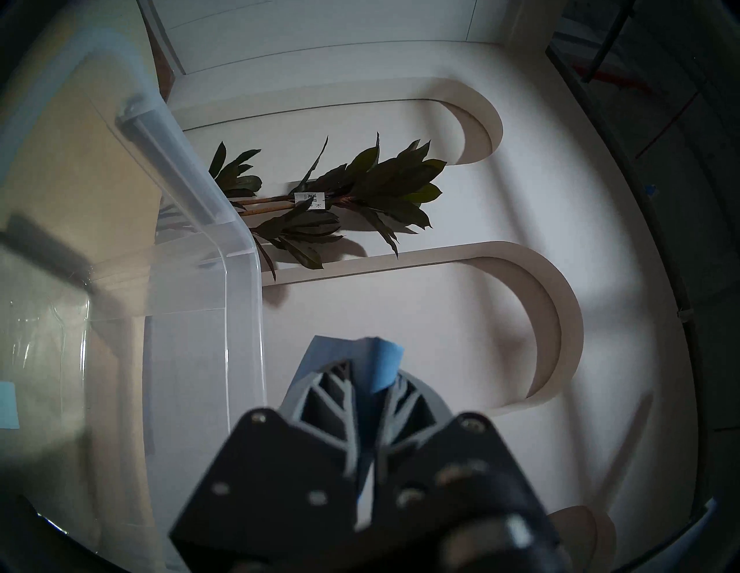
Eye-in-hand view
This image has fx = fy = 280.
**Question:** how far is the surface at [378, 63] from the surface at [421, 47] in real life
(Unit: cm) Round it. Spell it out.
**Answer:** Forty centimetres

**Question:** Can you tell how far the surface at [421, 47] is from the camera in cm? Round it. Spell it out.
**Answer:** One hundred eighty-three centimetres

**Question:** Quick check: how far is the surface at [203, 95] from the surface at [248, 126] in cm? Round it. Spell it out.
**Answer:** Thirty-eight centimetres

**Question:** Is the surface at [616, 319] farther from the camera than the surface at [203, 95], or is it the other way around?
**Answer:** The surface at [203, 95]

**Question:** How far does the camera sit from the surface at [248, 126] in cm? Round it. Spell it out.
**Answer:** One hundred eighty-one centimetres

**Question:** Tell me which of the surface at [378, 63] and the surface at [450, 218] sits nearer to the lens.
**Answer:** The surface at [450, 218]

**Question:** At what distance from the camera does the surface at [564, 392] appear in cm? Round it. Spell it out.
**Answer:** One hundred fifteen centimetres

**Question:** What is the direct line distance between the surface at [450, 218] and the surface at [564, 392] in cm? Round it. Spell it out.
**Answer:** Ninety-seven centimetres

